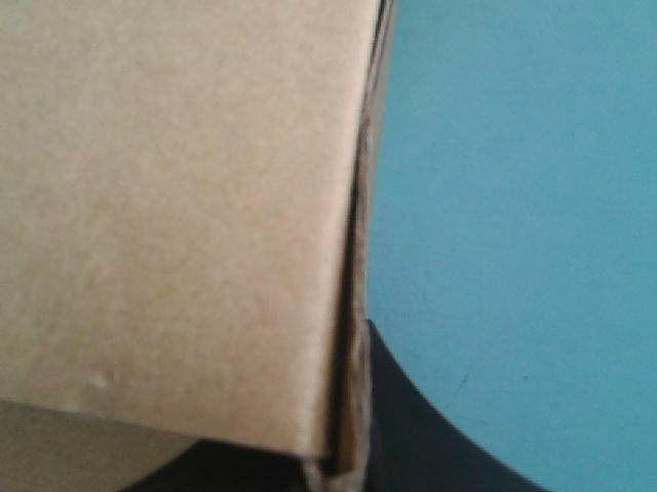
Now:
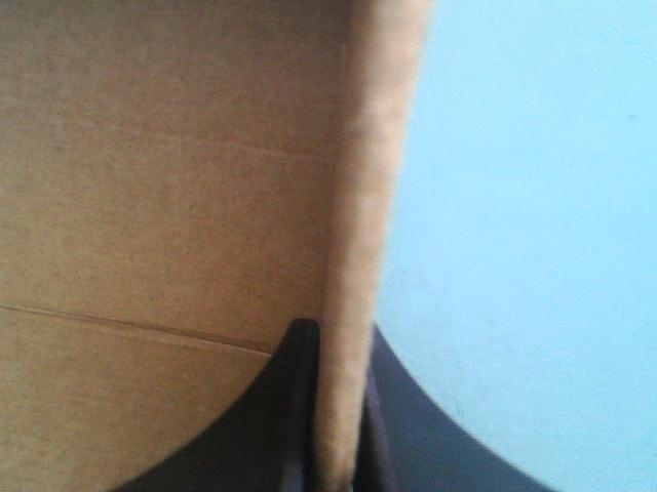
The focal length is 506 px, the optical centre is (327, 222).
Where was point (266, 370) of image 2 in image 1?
on the gripper
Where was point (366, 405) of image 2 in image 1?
on the gripper
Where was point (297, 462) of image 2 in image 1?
on the gripper
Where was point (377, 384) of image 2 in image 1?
on the gripper
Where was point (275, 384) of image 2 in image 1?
on the gripper
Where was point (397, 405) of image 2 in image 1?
on the gripper
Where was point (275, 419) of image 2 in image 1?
on the gripper
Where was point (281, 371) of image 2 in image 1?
on the gripper
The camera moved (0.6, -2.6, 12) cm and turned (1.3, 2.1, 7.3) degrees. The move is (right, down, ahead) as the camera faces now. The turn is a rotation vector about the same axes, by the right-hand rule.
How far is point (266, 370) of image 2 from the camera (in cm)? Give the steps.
In image 1: it moves with the camera, so can't triangulate
Depth ≈ 9.3 cm
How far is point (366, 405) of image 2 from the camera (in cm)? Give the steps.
In image 1: it moves with the camera, so can't triangulate
Depth ≈ 8.4 cm
